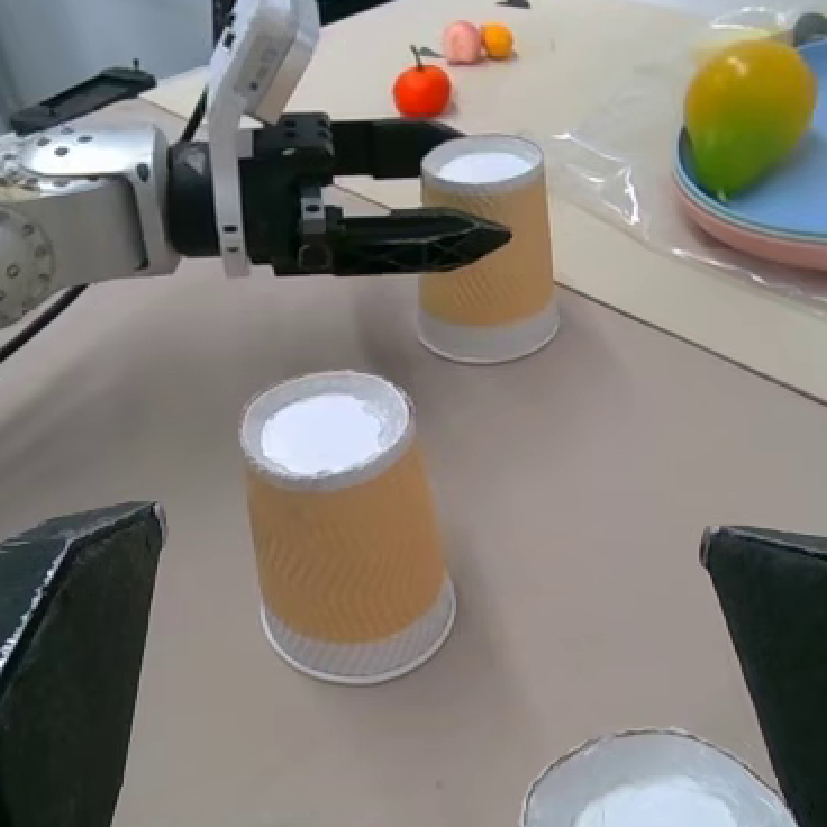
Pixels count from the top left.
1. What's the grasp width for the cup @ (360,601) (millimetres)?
58
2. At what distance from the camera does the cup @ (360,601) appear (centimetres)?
27.3
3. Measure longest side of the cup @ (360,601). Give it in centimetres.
10.3
